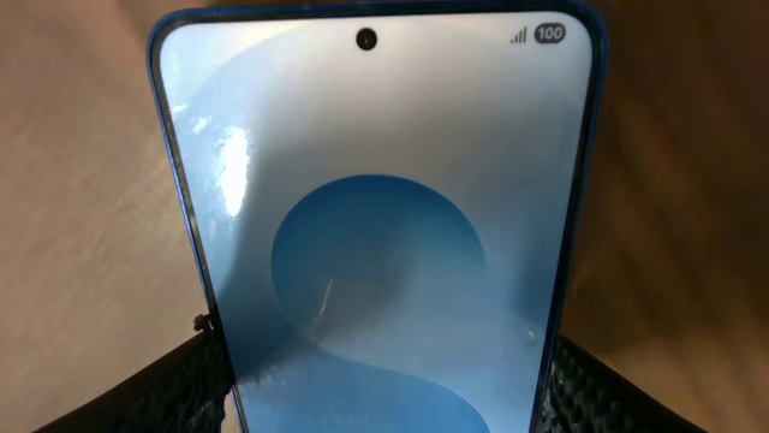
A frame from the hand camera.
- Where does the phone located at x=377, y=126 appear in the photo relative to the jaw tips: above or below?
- above
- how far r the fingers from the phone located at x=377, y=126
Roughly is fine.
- 6 cm
